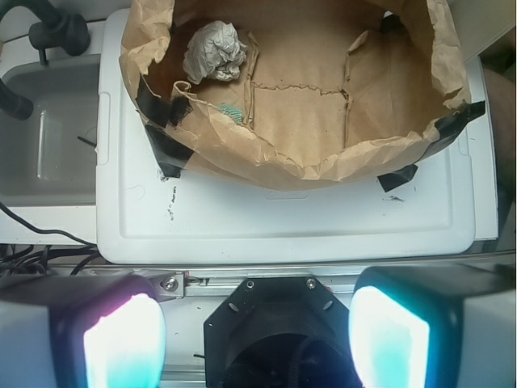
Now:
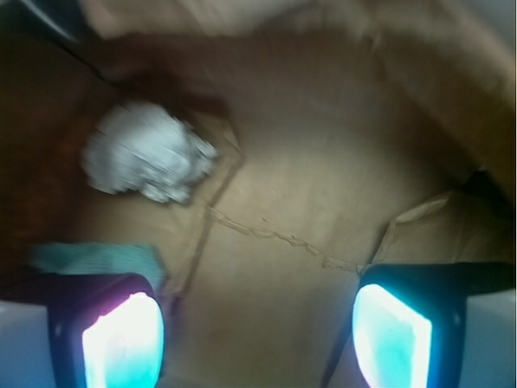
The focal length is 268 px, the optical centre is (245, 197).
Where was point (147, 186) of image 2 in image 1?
[217, 72]
